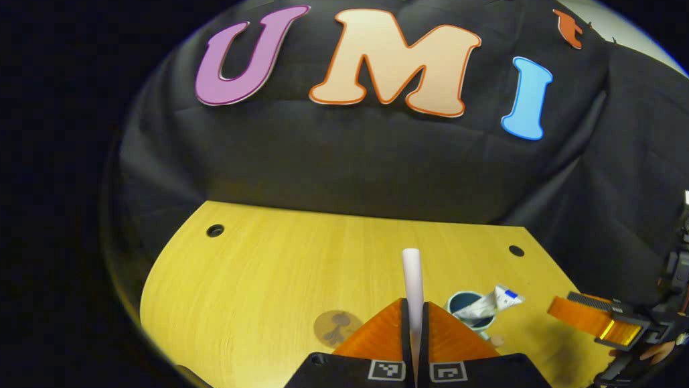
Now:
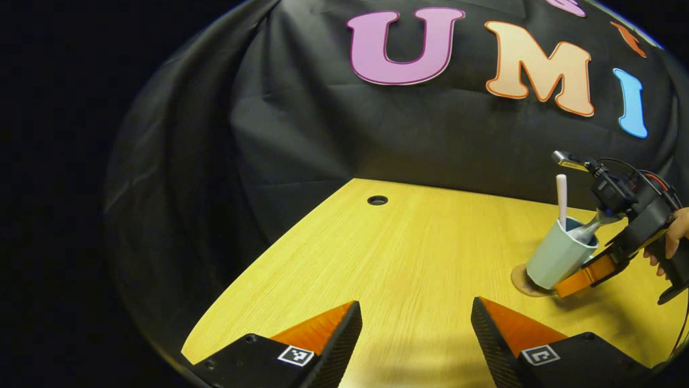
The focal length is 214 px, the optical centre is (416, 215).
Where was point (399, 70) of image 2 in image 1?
[227, 87]
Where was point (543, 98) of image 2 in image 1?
[387, 99]
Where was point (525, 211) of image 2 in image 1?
[364, 235]
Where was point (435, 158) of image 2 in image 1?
[264, 180]
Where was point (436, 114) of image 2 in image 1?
[259, 132]
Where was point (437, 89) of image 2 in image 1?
[261, 103]
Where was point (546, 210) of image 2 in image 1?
[395, 231]
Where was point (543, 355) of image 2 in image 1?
on the gripper
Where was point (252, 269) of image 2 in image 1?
out of view
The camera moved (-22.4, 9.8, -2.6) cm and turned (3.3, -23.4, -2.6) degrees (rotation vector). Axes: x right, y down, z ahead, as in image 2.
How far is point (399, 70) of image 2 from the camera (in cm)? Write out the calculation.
In image 1: (227, 87)
Lens distortion: too large to triangulate
Estimated depth ≈ 43.3 cm
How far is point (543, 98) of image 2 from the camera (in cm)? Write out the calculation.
In image 1: (387, 99)
Lens distortion: too large to triangulate
Estimated depth ≈ 41.3 cm
